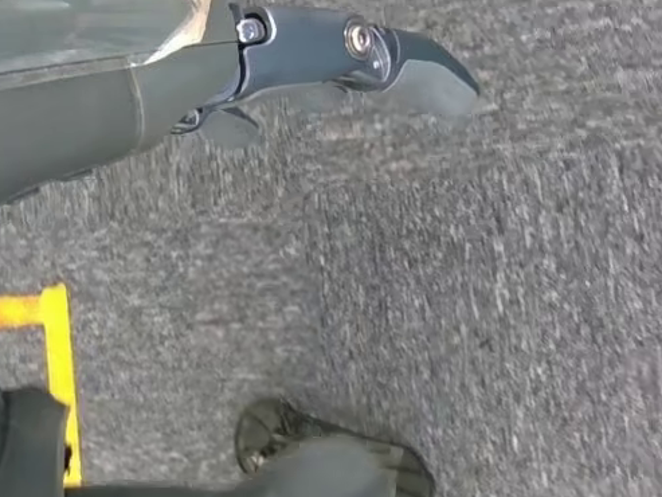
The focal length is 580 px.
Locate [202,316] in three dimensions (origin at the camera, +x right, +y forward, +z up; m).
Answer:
(-0.084, 0.382, -0.044)

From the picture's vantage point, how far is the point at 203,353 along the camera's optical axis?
0.382 metres

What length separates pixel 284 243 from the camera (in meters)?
0.366

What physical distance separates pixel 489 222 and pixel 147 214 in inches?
8.77

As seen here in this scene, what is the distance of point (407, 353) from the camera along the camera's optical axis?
0.346 meters

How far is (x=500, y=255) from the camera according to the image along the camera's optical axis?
33.0cm

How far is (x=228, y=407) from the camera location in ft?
1.243

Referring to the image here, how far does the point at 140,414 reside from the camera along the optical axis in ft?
1.299

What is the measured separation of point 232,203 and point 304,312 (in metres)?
0.084

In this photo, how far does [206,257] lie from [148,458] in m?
0.145

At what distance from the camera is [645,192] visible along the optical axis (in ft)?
1.013

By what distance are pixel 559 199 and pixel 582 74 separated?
2.72 inches

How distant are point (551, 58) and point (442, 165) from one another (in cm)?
8.3

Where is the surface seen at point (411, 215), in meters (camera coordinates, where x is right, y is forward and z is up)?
(0.047, 0.344, 0.019)

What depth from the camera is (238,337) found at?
375 millimetres

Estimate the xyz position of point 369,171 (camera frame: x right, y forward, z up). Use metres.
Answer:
(0.023, 0.350, 0.046)

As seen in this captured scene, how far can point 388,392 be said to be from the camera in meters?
0.349

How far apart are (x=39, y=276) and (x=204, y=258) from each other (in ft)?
0.442
